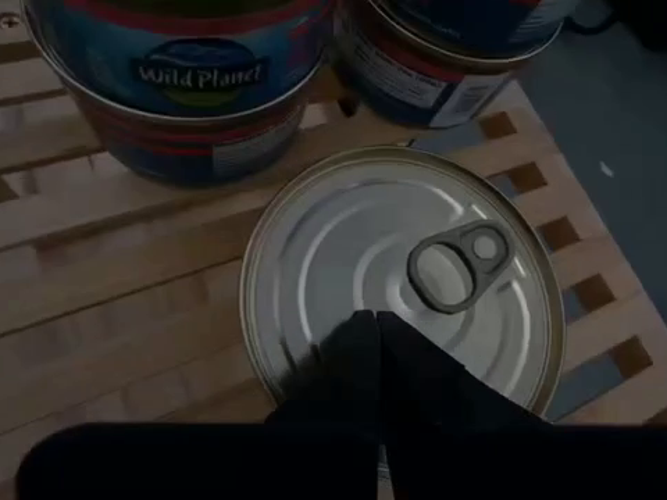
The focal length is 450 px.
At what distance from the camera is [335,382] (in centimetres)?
6.9

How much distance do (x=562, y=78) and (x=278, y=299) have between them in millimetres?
1650

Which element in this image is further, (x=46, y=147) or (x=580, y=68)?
(x=580, y=68)

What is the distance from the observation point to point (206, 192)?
15.4 centimetres

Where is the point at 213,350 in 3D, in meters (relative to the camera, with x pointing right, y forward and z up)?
(-0.037, 0.139, -0.031)

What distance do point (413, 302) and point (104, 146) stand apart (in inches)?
4.34

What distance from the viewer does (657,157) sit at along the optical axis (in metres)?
1.432

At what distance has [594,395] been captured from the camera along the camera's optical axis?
0.545ft

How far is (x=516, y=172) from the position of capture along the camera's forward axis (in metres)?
0.192

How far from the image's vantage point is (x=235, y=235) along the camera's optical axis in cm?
15.2

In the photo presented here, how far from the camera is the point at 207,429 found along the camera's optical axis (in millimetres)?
35

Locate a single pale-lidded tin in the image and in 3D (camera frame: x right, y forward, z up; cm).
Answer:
(400, 279), at (2.0, 13.3, -0.9)

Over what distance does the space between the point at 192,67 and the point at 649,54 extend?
6.547 feet

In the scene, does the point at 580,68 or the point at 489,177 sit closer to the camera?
the point at 489,177

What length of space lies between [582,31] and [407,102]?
1.756m

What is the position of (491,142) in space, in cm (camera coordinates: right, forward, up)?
(6.7, 19.3, 4.6)

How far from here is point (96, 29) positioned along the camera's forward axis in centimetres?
8.8
